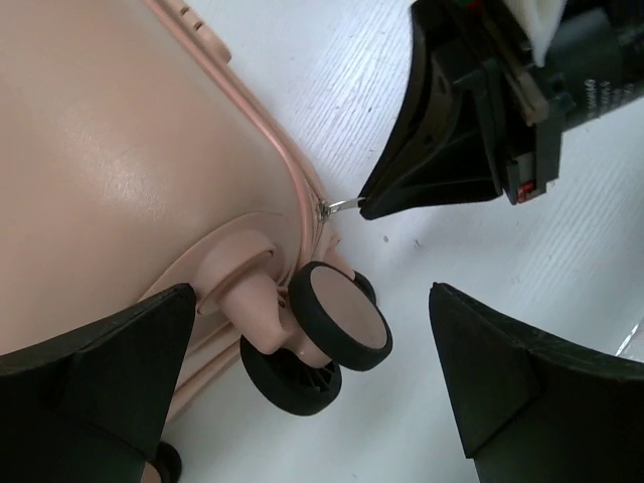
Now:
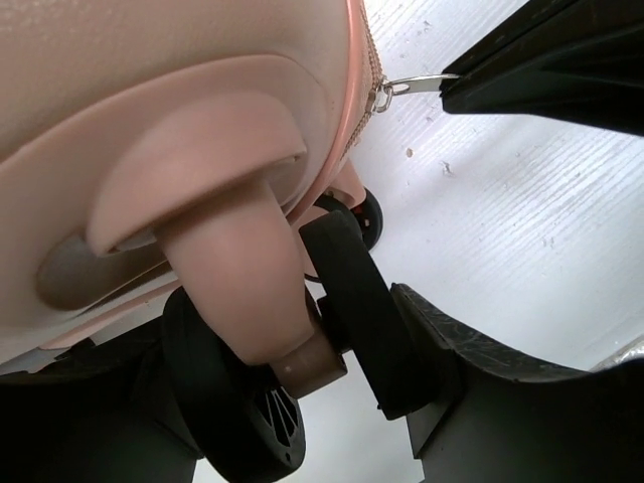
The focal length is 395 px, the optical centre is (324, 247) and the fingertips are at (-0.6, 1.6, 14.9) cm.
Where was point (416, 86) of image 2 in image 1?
[344, 206]
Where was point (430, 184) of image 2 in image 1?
[407, 257]
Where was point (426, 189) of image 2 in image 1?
[405, 261]
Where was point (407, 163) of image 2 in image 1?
[386, 246]
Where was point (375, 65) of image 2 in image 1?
[321, 196]
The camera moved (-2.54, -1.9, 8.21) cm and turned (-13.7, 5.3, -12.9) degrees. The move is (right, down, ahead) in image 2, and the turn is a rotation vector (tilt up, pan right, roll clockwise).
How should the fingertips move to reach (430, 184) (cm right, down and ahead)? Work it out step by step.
Match in image 1: (407, 257)
Lens distortion: small
With the camera's turn undone = (407, 257) rotated by (13.7, -5.3, 12.9) degrees = (377, 177)
Shift in x = 377 - 430 = -53 px
Pixels from centre = 377 - 324 = 53 px
Depth = (focal length × move right - pixels from centre × move ahead) / shift = (395 × (-2.54) - 53 × 8.21) / (-53) = (-1003.3 - 435.13) / (-53) = -1438.43 / (-53) = 27.1 cm
Right of the camera = (x - centre x) × depth / focal length = (430 - 324) × 27.1 / 395 = 7.3 cm
Down from the camera = (y - centre y) × depth / focal length = (184 - 247) × 27.1 / 395 = -4.3 cm
Offset = (right, down, depth) - fingertips = (7.3, -4.3, 27.1) - (-0.6, 1.6, 14.9) = (7.9, -5.9, 12.2) cm
Between the fingers? no
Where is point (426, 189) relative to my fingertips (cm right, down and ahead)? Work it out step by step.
Match in image 1: (405, 261)
Lens distortion: small
With the camera's turn undone = (405, 261) rotated by (13.7, -5.3, 12.9) degrees = (374, 181)
Shift in x = 374 - 426 = -52 px
Pixels from centre = 374 - 324 = 50 px
Depth = (focal length × move right - pixels from centre × move ahead) / shift = (395 × (-2.54) - 50 × 8.21) / (-52) = (-1003.3 - 410.5) / (-52) = -1413.8 / (-52) = 27.2 cm
Right of the camera = (x - centre x) × depth / focal length = (426 - 324) × 27.2 / 395 = 7.0 cm
Down from the camera = (y - centre y) × depth / focal length = (189 - 247) × 27.2 / 395 = -4.0 cm
Offset = (right, down, depth) - fingertips = (7.0, -4.0, 27.2) - (-0.6, 1.6, 14.9) = (7.6, -5.6, 12.3) cm
Between the fingers? no
